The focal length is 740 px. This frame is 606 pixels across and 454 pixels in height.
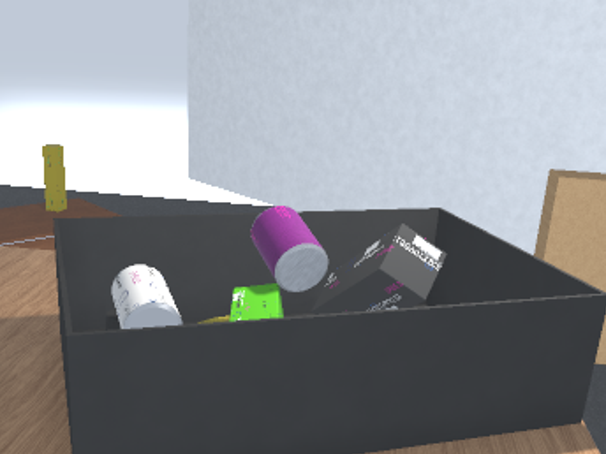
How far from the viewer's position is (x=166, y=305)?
0.812 metres

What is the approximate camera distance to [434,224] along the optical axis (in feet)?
3.988

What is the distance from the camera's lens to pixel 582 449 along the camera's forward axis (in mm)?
841

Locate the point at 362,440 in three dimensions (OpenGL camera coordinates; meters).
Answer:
(0.065, -0.235, -0.798)

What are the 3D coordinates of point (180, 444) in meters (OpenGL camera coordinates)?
(-0.123, -0.218, -0.725)

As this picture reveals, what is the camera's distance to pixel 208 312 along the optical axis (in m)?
1.127

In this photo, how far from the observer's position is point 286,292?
1.162 m

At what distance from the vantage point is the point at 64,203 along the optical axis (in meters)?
2.192

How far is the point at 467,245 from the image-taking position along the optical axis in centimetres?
113.1

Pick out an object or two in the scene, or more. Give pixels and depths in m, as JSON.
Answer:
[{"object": "can", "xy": [289, 248], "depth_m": 0.938}, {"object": "box", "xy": [383, 275], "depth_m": 0.859}]

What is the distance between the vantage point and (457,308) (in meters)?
0.790
